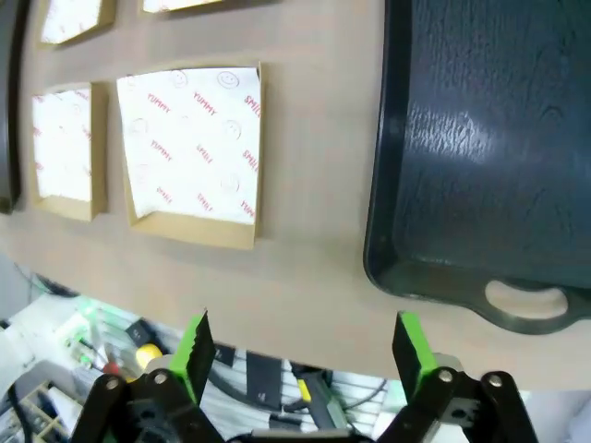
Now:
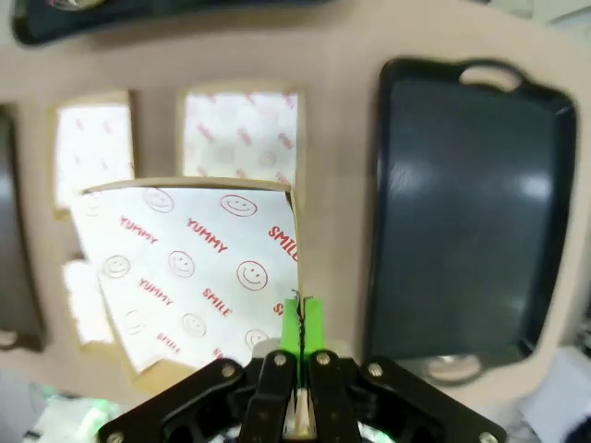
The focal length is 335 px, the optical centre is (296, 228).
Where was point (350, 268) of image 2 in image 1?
[360, 82]
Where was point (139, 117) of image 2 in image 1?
out of view
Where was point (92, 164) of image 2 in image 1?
out of view
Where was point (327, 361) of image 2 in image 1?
on the gripper
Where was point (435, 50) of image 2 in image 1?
out of view
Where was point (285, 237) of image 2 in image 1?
moved
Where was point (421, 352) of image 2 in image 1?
[476, 260]
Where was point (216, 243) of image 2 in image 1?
moved
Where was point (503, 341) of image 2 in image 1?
out of view
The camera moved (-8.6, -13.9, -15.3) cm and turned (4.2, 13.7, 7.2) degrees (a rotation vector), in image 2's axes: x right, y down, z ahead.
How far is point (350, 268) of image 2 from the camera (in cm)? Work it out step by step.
Match in image 1: (360, 82)
Lens distortion: too large to triangulate
Depth ~ 39.3 cm
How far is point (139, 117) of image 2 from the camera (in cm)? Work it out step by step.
Match in image 1: out of view, so can't triangulate
Depth ~ 35.0 cm
